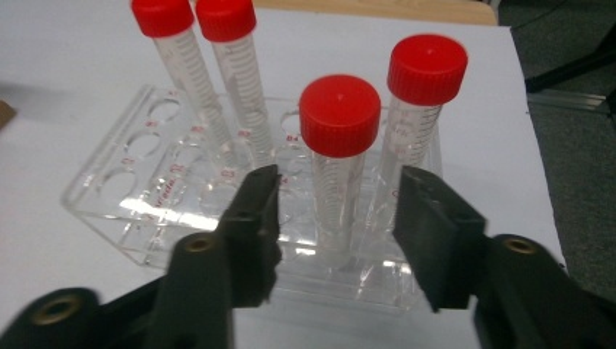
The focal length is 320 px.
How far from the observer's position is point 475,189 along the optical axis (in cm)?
21.1

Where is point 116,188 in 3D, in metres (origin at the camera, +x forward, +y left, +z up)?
(0.136, 0.082, -0.006)

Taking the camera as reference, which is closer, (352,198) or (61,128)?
(352,198)

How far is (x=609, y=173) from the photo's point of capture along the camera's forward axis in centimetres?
95.6

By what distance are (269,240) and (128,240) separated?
15.9 cm

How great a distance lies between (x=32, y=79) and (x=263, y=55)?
22.5cm

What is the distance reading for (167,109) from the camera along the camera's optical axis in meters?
0.165

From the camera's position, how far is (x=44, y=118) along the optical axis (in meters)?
0.270

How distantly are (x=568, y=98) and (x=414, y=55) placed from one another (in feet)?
4.588

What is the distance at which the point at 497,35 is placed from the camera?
30.9cm

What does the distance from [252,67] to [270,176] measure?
2.26 inches

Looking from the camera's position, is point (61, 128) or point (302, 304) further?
point (61, 128)

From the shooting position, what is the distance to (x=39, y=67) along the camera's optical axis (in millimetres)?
314

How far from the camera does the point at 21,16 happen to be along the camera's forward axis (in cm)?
37.6

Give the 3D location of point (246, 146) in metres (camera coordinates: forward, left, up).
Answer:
(0.150, 0.029, 0.013)

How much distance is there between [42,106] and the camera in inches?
11.01

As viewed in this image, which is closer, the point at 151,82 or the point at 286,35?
the point at 151,82
